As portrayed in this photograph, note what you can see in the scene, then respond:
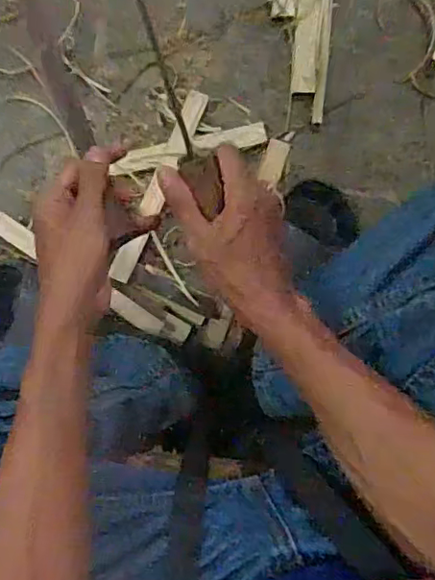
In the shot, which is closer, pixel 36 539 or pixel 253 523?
pixel 36 539

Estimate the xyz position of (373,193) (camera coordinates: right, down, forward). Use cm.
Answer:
(16.6, -10.4, 63.5)

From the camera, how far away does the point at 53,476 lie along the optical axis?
0.36 m

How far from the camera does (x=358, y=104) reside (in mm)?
630

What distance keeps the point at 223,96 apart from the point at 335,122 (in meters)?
0.13

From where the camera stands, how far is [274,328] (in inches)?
16.25

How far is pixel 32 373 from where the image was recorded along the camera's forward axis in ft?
1.24

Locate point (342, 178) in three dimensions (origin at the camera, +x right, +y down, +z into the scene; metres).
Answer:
(0.134, -0.122, 0.635)

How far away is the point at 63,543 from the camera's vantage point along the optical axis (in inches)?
13.56

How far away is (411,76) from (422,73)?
0.01 metres

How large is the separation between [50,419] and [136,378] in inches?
5.53

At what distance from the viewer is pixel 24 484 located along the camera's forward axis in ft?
1.14

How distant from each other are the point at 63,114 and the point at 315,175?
286mm

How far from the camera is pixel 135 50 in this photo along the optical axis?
0.62m

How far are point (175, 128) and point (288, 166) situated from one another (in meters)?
0.13

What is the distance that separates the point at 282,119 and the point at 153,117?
14.2 centimetres

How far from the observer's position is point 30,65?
2.041 feet

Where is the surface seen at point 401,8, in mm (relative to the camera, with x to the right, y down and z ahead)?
(191, -295, 619)

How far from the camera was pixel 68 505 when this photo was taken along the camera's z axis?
35.7 cm
